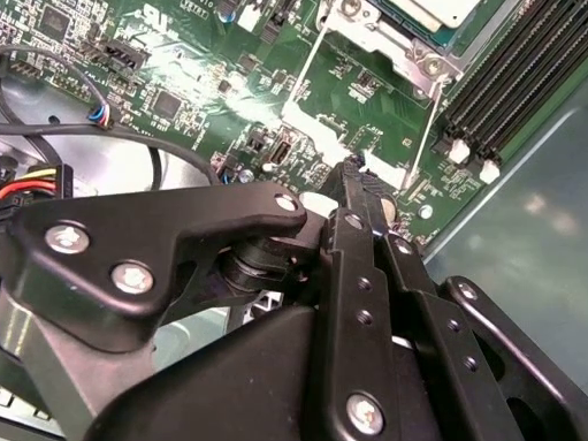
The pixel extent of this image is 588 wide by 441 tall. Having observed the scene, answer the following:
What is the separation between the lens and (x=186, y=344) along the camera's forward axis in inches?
7.76

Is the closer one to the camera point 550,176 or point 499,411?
point 499,411

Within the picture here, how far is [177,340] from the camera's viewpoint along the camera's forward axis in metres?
0.196

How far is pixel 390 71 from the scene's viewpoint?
0.213 m

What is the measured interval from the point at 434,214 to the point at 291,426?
0.679 ft

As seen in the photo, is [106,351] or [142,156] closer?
[106,351]

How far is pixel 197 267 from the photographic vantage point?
102mm

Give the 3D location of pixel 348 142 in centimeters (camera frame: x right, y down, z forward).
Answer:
(2.8, -4.0, 23.2)

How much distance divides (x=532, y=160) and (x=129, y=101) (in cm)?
20.3

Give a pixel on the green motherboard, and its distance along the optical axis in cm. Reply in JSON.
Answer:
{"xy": [180, 46], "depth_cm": 21.1}

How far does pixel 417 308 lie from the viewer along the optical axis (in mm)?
101

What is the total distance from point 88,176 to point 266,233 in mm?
193

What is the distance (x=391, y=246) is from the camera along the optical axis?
130 mm

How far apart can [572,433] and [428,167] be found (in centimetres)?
16.8

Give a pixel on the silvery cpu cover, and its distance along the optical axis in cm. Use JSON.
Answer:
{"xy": [402, 36], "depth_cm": 19.9}

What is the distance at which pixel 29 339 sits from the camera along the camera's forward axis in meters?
0.072

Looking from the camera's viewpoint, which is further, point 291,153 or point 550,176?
point 291,153

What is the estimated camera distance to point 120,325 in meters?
0.068

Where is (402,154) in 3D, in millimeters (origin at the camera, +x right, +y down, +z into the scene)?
(57, -34, 235)
